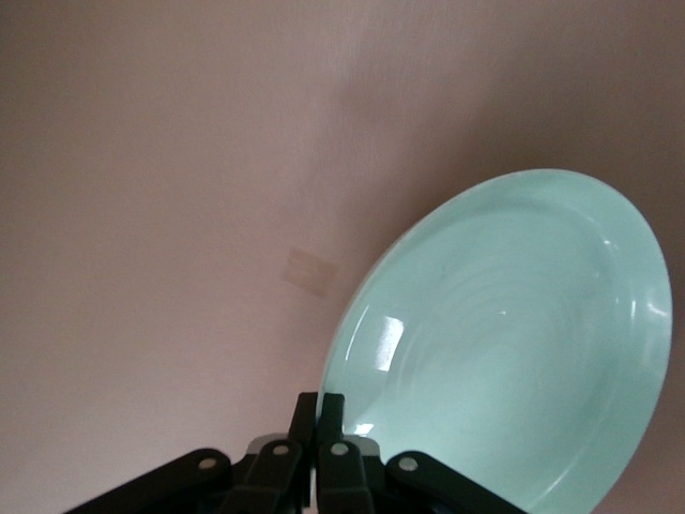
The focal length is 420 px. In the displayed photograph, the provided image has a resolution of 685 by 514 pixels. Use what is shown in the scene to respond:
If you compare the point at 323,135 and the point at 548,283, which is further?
the point at 323,135

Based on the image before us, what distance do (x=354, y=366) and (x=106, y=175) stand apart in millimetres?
183

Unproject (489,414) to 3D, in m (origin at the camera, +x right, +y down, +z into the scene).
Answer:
(0.067, 0.072, 0.193)

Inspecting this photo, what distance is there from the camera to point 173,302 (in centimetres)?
26.2

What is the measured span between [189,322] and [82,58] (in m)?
0.159

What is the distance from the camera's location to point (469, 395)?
18.8 centimetres

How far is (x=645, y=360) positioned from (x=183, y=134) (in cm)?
25.8

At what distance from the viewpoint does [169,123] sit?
8.73 inches

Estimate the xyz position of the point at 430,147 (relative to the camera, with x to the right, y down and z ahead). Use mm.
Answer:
(43, -58, 210)

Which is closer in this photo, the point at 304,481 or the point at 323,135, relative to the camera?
the point at 304,481

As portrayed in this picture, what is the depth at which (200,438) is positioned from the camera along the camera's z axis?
30.2 cm

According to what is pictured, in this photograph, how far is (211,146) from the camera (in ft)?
0.739

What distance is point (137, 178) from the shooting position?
23.5cm

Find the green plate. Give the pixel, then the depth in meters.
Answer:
[515,344], 0.185 meters

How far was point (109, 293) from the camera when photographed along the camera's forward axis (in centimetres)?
26.5

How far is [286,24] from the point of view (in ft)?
0.658

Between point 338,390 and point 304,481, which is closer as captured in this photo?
point 304,481
